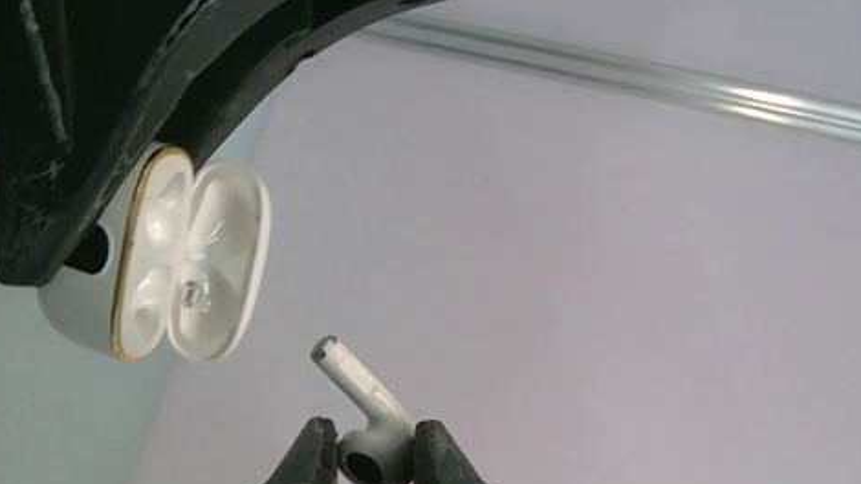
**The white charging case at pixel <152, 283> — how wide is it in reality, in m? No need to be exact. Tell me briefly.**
To grasp the white charging case at pixel <152, 283>, the gripper must open about 0.06m.

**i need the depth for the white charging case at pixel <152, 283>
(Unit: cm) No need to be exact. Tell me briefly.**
The white charging case at pixel <152, 283> sits 19cm from the camera.

